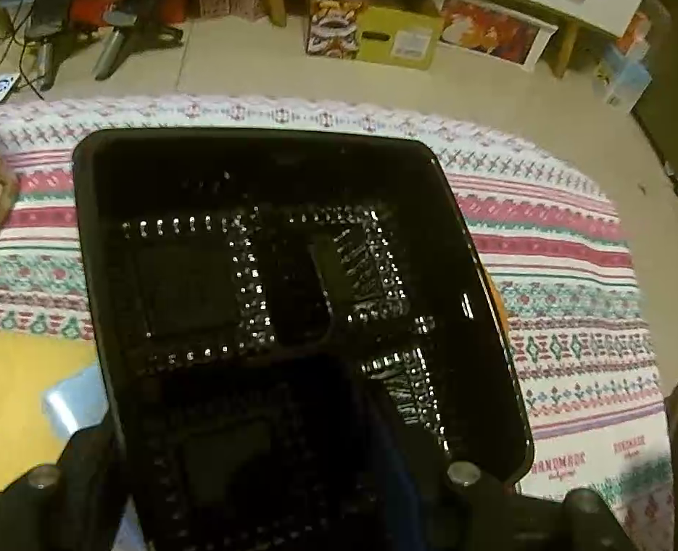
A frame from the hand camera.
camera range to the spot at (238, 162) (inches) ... 4.5
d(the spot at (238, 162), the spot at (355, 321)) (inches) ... 2.2
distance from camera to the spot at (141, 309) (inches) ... 4.0
